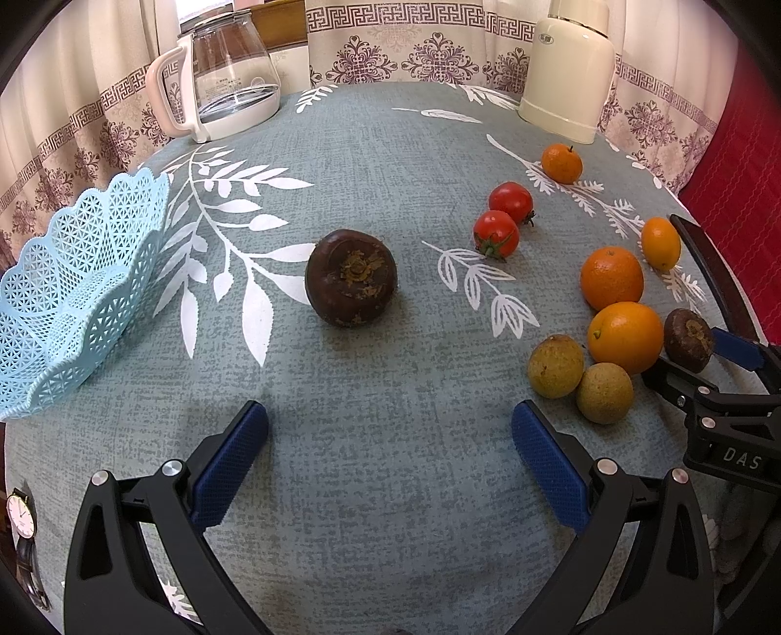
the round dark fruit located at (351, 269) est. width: 3.9 centimetres
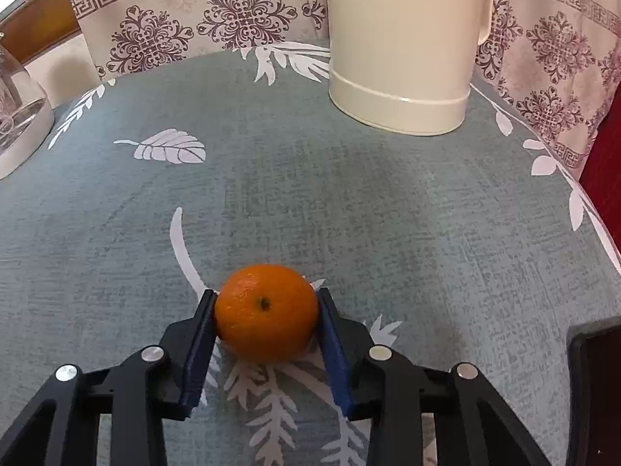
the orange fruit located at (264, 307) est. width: 3.7 centimetres
